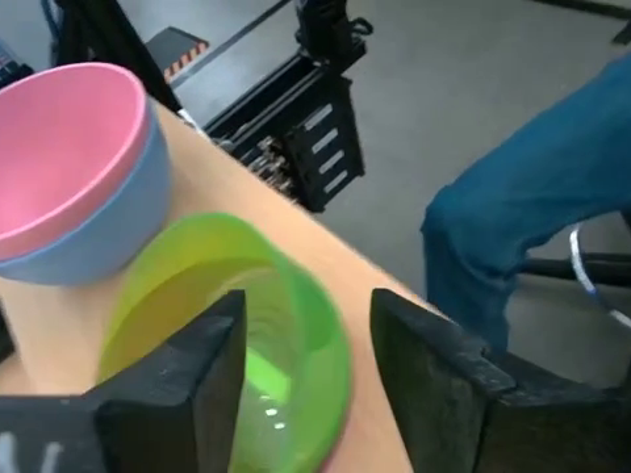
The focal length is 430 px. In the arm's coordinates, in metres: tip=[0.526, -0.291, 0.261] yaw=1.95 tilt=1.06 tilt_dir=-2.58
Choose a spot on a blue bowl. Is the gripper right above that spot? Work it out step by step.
Blue bowl: pixel (100, 224)
Going straight down, the gripper lands at: (368, 425)
Offset right in the image ≈ -0.122 m
Offset up in the image ≈ 0.098 m
Image right, in the arm's axes = (cos(yaw), sin(yaw)) = (cos(1.95), sin(1.95)) = (-0.370, 0.929)
Image up, in the arm's axes = (-sin(yaw), cos(yaw)) = (-0.929, -0.370)
Move = offset right * image right + offset up * image up = -0.122 * (-0.370, 0.929) + 0.098 * (-0.929, -0.370) = (-0.046, -0.150) m
Goal = tip + move = (0.526, -0.291) + (-0.046, -0.150) = (0.480, -0.441) m
Distance to move = sqrt((-0.046)^2 + (-0.150)^2) = 0.157 m
Lined up (within 0.02 m)? 0.157 >= 0.02, so no
